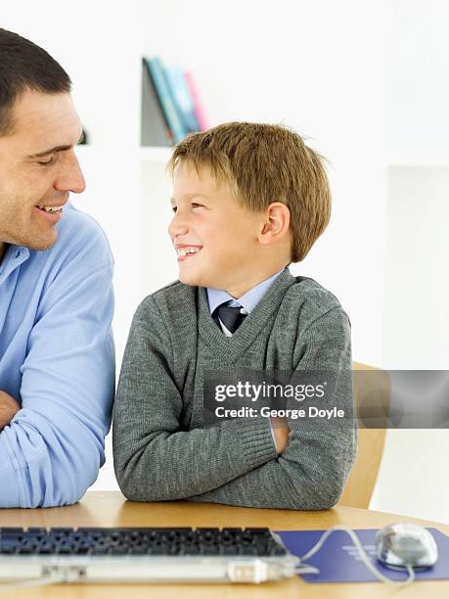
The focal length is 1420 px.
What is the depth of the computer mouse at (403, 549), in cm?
145.1
